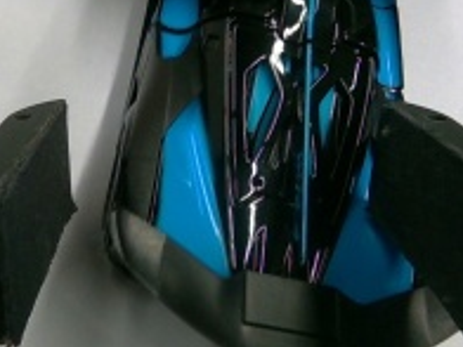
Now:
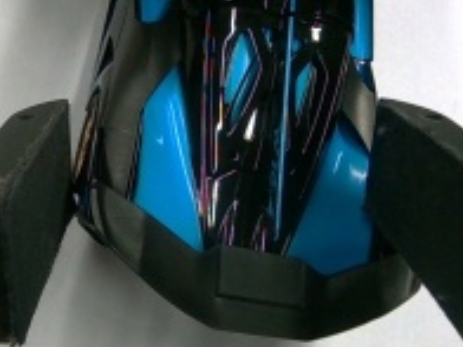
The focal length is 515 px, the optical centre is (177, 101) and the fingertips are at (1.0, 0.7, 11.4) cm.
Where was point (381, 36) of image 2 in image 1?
[410, 68]
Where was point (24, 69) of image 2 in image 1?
[61, 88]
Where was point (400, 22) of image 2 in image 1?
[427, 57]
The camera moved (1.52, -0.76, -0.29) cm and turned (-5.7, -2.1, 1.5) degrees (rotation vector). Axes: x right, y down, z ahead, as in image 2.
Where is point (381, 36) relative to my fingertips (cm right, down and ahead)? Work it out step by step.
Same point in image 1: (410, 68)
Lens distortion: small
Corrected for the turn = (410, 68) rotated by (5.7, 2.1, -1.5) degrees = (434, 8)
Shift in x = 434 - 381 = 53 px
Pixels from centre = 434 - 177 = 257 px
Depth = (focal length · move right - pixels from centre · move ahead) / shift = (515 · 1.52 - 257 · (-0.29)) / 53 = (782.8 - (-74.53)) / 53 = 857.33 / 53 = 16.2 cm
Right of the camera = (x - centre x) · depth / focal length = (381 - 177) · 16.2 / 515 = 6.4 cm
Down from the camera = (y - centre y) · depth / focal length = (36 - 101) · 16.2 / 515 = -2.0 cm
From the fingertips = (right, down, depth) - fingertips = (6.4, -2.0, 16.2) - (1.0, 0.7, 11.4) = (5.4, -2.7, 4.8) cm
If I closed now, would that point be between the fingertips? no
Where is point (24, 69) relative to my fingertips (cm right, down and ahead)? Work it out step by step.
Same point in image 1: (61, 88)
Lens distortion: small
Corrected for the turn = (61, 88) rotated by (5.7, 2.1, -1.5) degrees = (79, 40)
Shift in x = 79 - 24 = 55 px
Pixels from centre = 79 - 177 = -98 px
Depth = (focal length · move right - pixels from centre · move ahead) / shift = (515 · 1.52 - (-98) · (-0.29)) / 55 = (782.8 - 28.42) / 55 = 754.38 / 55 = 13.7 cm
Right of the camera = (x - centre x) · depth / focal length = (24 - 177) · 13.7 / 515 = -4.1 cm
Down from the camera = (y - centre y) · depth / focal length = (69 - 101) · 13.7 / 515 = -0.9 cm
From the fingertips = (right, down, depth) - fingertips = (-4.1, -0.9, 13.7) - (1.0, 0.7, 11.4) = (-5.1, -1.6, 2.3) cm
If I closed now, would that point be between the fingertips? no
